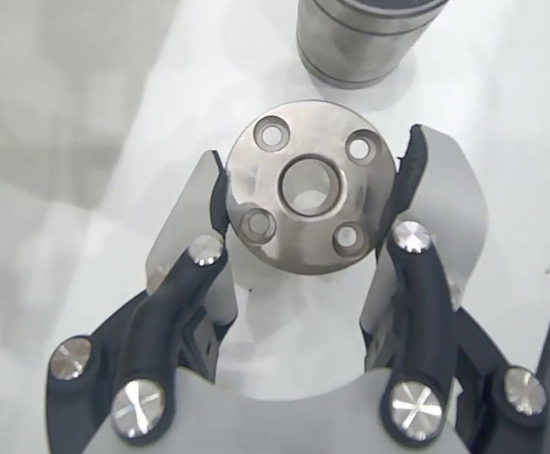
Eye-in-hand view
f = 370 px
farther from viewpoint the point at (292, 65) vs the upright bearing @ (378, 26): the point at (292, 65)
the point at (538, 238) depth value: 16.2 centimeters
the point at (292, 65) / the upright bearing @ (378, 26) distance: 7.1 centimeters
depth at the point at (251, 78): 16.5 centimeters
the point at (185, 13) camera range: 16.4 centimeters
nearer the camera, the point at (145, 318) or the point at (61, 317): the point at (145, 318)
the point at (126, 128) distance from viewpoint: 17.0 centimeters
